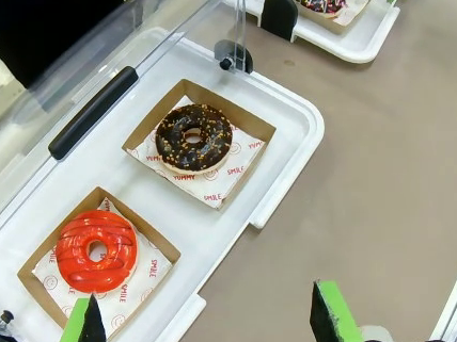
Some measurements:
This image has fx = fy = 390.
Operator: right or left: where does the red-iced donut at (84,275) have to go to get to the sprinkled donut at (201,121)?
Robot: Right.
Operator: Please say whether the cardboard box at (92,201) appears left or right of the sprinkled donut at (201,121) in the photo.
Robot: Left.
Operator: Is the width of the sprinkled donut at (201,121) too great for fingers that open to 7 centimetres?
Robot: Yes.
